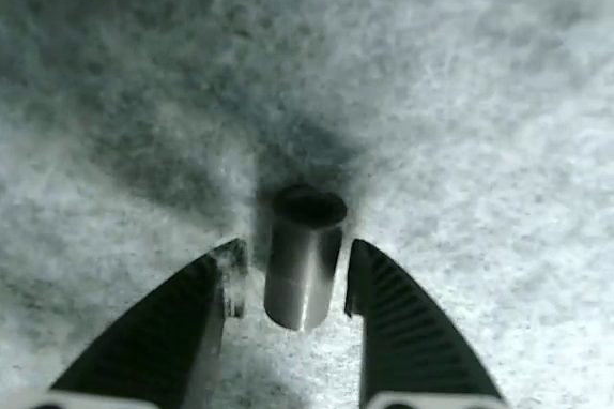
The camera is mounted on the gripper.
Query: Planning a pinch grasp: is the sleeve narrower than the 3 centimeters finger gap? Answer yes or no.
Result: Yes
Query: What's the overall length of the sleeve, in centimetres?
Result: Around 4 centimeters
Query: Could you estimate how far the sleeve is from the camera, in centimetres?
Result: Around 11 centimeters
